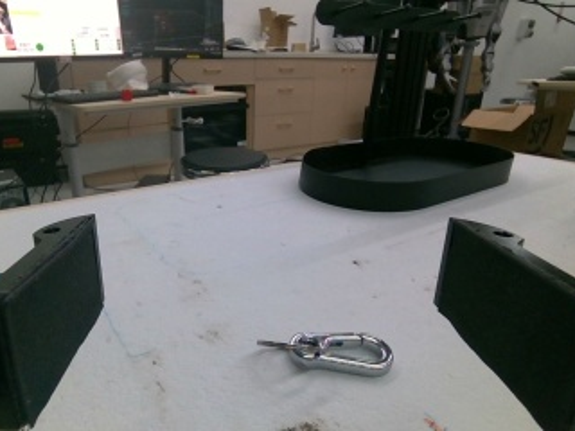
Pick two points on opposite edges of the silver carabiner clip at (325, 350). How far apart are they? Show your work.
Actual size ≈ 1.8 cm
Opposite edges: (325, 334), (325, 369)
Apparent size = 369 − 334 = 35 px
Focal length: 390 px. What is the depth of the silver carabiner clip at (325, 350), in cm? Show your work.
Distance = focal length × actual size ÷ apparent size = 390 × 1.8 ÷ 35 = 20.1 cm
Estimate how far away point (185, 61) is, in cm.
241.9
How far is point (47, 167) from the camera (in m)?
2.481
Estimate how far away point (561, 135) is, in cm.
218.2
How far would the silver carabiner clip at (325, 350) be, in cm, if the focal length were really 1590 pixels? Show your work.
Distance = focal length × actual size ÷ apparent size = 1590 × 1.8 ÷ 35 = 81.8 cm
